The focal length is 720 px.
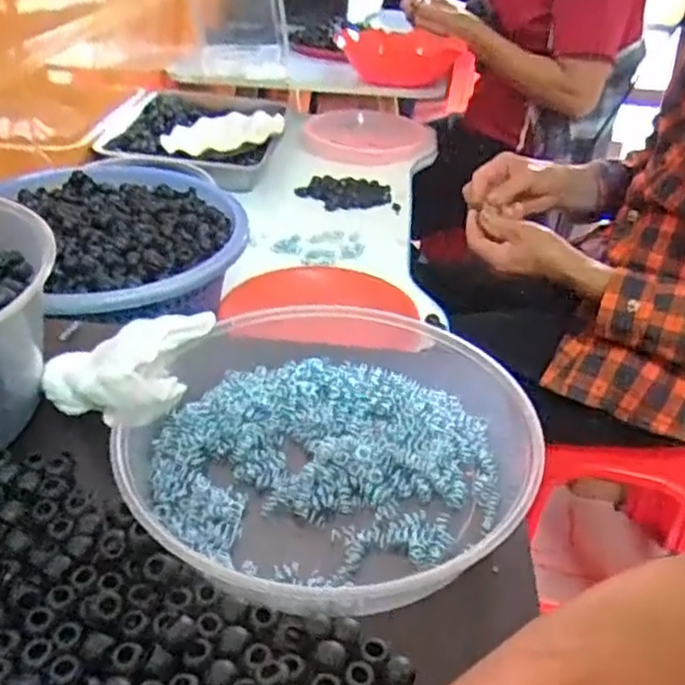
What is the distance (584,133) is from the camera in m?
1.402

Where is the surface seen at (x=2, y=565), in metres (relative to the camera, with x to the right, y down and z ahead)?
(-0.162, 0.106, 0.341)

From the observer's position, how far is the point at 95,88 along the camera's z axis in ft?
4.120

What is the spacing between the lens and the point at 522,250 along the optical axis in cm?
82.0

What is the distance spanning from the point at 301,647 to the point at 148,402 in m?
0.172

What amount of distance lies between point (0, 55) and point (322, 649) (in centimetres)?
111.6

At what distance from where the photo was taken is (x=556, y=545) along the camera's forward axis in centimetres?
143.8

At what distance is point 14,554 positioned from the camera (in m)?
0.347

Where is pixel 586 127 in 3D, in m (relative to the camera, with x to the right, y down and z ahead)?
(0.465, -0.410, 1.373)

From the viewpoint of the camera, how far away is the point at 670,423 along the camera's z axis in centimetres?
79.9

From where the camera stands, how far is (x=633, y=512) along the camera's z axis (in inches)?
56.73

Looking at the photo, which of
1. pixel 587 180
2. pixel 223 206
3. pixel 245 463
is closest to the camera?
pixel 245 463

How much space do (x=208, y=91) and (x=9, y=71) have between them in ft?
1.047

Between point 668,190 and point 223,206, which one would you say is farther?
point 668,190

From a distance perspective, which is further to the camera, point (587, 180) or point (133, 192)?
point (587, 180)

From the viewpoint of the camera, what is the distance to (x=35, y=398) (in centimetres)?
44.6

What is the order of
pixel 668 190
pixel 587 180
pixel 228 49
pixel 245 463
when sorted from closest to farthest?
pixel 245 463
pixel 668 190
pixel 587 180
pixel 228 49

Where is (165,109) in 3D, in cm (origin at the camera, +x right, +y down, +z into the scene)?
(-29.8, -39.3, 121.4)

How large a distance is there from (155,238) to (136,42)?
0.854 m

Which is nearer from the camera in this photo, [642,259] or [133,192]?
[133,192]

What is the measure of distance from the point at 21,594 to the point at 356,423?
0.667 ft

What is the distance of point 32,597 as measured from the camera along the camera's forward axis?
32.7 centimetres

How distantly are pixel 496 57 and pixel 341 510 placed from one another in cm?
128.6
